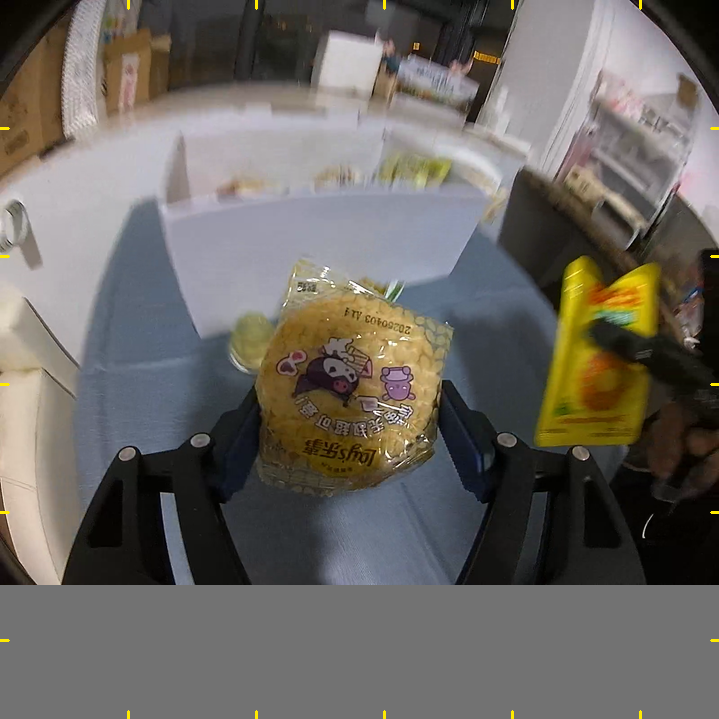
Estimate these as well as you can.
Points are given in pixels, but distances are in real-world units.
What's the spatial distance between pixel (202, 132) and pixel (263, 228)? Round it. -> 21 cm.
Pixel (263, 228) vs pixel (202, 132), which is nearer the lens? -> Pixel (263, 228).
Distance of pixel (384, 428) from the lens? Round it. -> 9 cm.
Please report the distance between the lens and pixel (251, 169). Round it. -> 30 cm.
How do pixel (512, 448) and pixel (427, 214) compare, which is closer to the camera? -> Pixel (512, 448).
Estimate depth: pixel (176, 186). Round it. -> 19 cm.
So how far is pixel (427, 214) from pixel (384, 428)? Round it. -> 18 cm.
